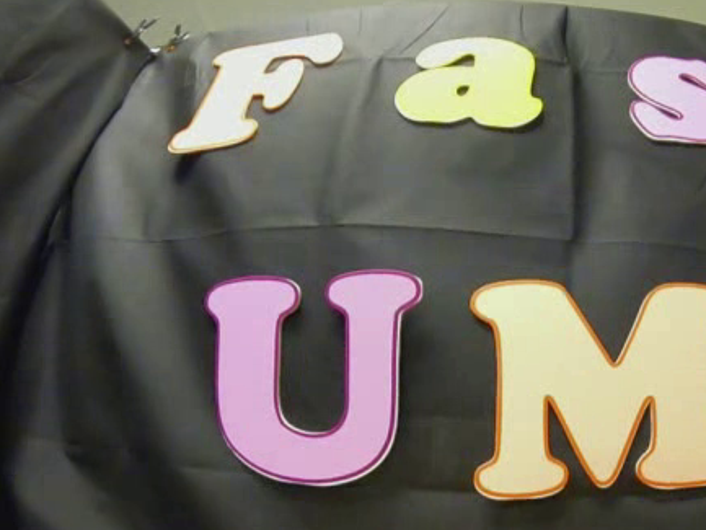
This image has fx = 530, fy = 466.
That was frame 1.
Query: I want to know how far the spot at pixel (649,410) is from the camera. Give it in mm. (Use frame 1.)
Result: 543 millimetres
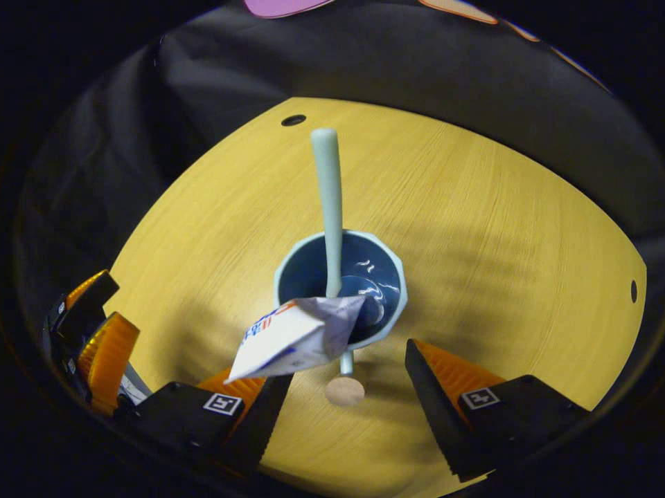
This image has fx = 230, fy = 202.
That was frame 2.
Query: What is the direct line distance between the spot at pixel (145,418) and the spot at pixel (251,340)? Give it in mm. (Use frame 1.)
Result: 215 millimetres
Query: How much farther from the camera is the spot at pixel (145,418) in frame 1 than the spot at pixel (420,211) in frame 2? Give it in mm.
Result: 451 millimetres
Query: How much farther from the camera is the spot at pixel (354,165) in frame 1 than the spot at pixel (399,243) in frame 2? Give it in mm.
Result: 575 millimetres
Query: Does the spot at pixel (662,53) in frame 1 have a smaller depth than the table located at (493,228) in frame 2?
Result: No
